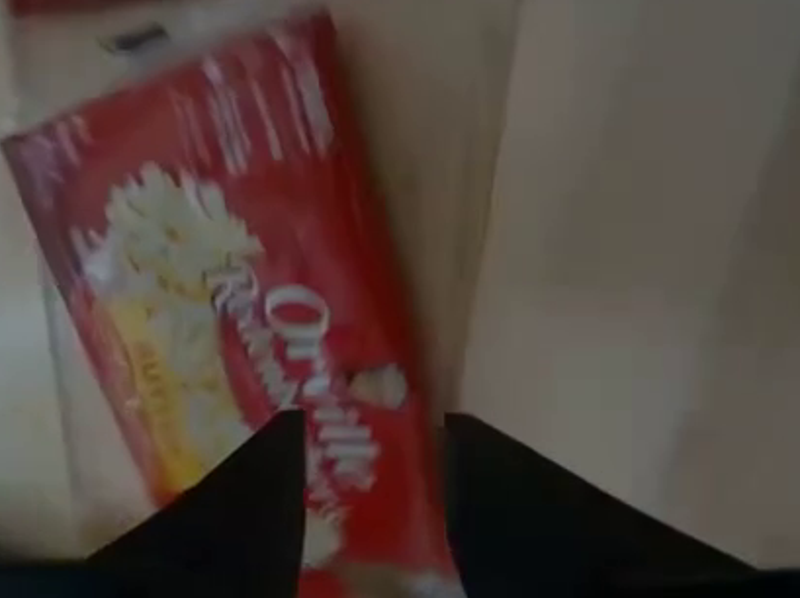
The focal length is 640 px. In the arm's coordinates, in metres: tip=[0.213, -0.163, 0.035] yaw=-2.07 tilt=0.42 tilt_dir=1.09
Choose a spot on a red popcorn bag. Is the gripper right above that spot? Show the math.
Red popcorn bag: at (194, 184)
Where the gripper would land: (453, 341)
Error right in the image ≈ -0.059 m
Error up in the image ≈ 0.037 m
Image right, in the arm's axes = (cos(yaw), sin(yaw)) = (cos(-2.07), sin(-2.07)) = (-0.479, -0.878)
Image up, in the arm's axes = (-sin(yaw), cos(yaw)) = (0.878, -0.479)
Move = error right × image right + error up × image up = -0.059 × (-0.479, -0.878) + 0.037 × (0.878, -0.479) = (0.061, 0.034) m
New position = tip + move = (0.213, -0.163) + (0.061, 0.034) = (0.274, -0.129) m
Length of the move = √(0.061² + 0.034²) = 0.070 m
Lined up (within 0.02 m)? 0.070 ≥ 0.02, so no
